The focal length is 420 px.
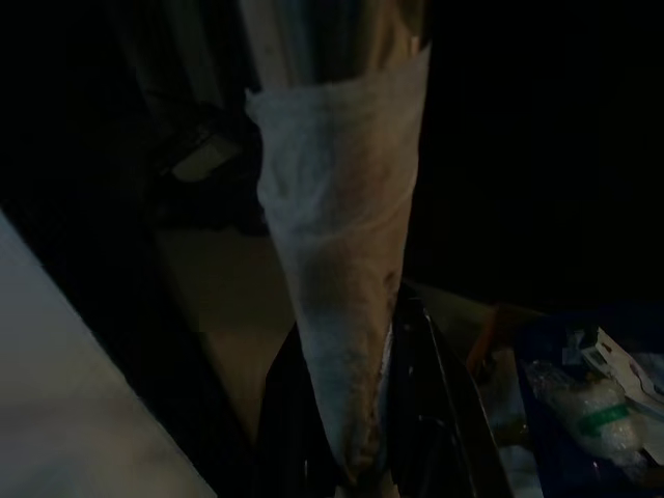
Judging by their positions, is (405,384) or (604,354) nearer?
(405,384)

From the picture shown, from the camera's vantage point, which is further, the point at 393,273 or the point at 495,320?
the point at 495,320

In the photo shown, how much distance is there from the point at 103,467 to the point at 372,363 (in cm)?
27.4

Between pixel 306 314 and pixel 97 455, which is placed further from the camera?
pixel 97 455

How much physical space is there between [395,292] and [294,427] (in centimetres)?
2.6

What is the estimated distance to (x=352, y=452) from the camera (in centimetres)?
7.1

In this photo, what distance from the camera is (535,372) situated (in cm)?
61.3

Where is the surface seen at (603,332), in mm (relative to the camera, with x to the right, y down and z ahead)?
(391, 123, 613)

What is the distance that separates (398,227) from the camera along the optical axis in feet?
0.20

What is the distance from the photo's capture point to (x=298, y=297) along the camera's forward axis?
2.39 inches

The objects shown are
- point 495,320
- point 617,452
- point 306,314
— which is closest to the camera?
point 306,314

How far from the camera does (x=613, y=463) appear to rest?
50.7 centimetres

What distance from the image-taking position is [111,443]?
0.26 meters

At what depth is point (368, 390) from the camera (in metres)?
0.07

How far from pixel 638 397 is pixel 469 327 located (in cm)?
30.9

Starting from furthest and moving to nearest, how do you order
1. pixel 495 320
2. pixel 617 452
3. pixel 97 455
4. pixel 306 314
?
pixel 495 320, pixel 617 452, pixel 97 455, pixel 306 314

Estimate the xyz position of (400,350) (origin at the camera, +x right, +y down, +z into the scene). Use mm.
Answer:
(11, 18, 73)

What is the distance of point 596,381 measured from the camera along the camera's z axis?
56.1 cm

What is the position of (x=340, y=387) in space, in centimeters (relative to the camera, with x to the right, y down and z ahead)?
(0.1, 2.1, 6.5)

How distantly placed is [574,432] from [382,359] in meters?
0.60

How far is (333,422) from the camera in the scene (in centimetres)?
6.8
